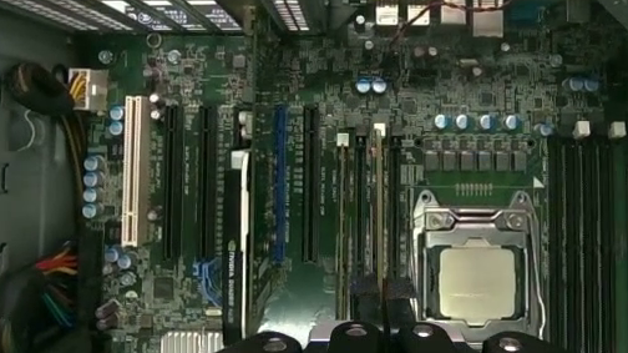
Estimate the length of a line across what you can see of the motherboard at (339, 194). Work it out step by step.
Real span ~ 31.3 cm
Endpoints: (88, 210), (622, 178)
Apparent span = sqrt((622 - 88)**2 + (210 - 178)**2) = 535 px
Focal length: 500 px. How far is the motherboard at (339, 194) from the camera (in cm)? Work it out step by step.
Depth = focal length * real span / apparent span = 500 * 31.3 / 535 = 29.3 cm
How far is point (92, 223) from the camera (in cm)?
28.7
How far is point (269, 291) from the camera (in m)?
0.260
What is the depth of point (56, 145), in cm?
27.9
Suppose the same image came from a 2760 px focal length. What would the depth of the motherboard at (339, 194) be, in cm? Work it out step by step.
Depth = focal length * real span / apparent span = 2760 * 31.3 / 535 = 161.5 cm
